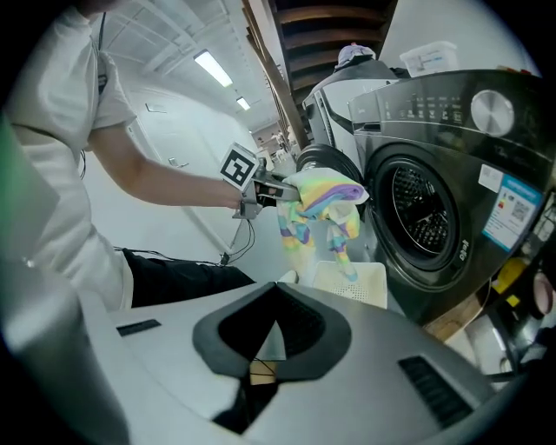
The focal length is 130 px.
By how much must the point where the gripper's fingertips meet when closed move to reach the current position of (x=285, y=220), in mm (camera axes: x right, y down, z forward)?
(23, -56, 204)

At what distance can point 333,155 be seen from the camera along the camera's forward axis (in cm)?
52.5

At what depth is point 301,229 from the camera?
32.1cm

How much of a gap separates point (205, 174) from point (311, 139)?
1.545m

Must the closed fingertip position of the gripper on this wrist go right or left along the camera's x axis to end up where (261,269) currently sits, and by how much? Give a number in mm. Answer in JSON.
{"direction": "left", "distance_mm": 135}

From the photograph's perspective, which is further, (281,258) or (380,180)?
(281,258)

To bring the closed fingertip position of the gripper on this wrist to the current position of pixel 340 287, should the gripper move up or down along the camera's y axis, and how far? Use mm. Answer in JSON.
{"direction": "down", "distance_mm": 296}

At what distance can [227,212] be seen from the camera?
1666 millimetres

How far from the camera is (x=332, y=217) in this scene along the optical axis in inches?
9.79

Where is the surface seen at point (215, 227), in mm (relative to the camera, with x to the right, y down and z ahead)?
(-688, 62, 1359)

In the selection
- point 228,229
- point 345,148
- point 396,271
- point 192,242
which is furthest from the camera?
point 228,229

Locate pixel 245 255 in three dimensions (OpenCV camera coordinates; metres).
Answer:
(-0.341, 0.351, 1.300)

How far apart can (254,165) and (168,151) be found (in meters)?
1.358

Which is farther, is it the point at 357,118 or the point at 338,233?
the point at 357,118

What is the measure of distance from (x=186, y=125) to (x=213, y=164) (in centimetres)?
64.8

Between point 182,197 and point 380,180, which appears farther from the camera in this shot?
point 380,180

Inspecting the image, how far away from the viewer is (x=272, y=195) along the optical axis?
0.272m

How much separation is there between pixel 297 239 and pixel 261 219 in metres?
1.471

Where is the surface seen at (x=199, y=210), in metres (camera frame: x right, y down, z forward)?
(-0.783, -0.107, 1.183)

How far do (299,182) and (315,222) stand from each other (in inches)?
42.63

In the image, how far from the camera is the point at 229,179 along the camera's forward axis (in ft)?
0.785

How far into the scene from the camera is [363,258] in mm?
753

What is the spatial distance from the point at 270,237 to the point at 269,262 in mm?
337

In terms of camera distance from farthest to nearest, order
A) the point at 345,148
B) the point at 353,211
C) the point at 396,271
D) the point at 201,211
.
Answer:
the point at 201,211 > the point at 345,148 > the point at 396,271 > the point at 353,211

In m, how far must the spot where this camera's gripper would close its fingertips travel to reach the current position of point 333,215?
0.193

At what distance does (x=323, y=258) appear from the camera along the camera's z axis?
36.90 inches

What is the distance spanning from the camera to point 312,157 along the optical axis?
24.71 inches
